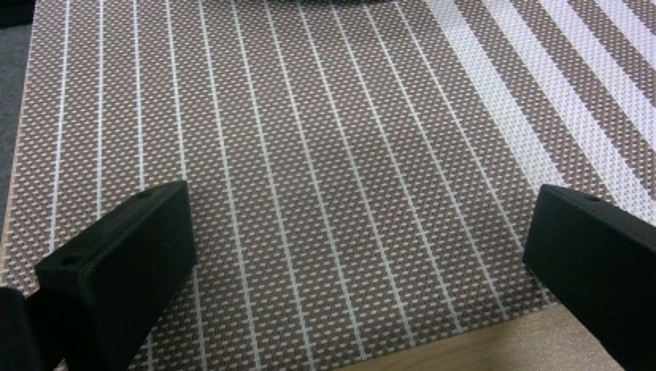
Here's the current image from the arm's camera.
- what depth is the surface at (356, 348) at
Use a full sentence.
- In this image, the depth of the surface at (356, 348) is roughly 9 centimetres.
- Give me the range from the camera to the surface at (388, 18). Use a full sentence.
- The surface at (388, 18) lies at roughly 14 centimetres from the camera.
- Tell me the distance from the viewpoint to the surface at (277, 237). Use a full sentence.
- The distance from the camera to the surface at (277, 237) is 10 centimetres.
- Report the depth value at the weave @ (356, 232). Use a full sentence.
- Seen from the camera, the weave @ (356, 232) lies at a depth of 10 centimetres.
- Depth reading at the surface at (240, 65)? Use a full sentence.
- Seen from the camera, the surface at (240, 65) lies at a depth of 13 centimetres.
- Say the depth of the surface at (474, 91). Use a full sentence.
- The distance between the lens and the surface at (474, 91) is 12 centimetres.
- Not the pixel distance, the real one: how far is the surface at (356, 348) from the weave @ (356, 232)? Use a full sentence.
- From the surface at (356, 348) to the weave @ (356, 232) it is 3 centimetres.
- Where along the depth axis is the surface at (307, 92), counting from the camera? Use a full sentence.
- The scene depth at the surface at (307, 92) is 12 centimetres.
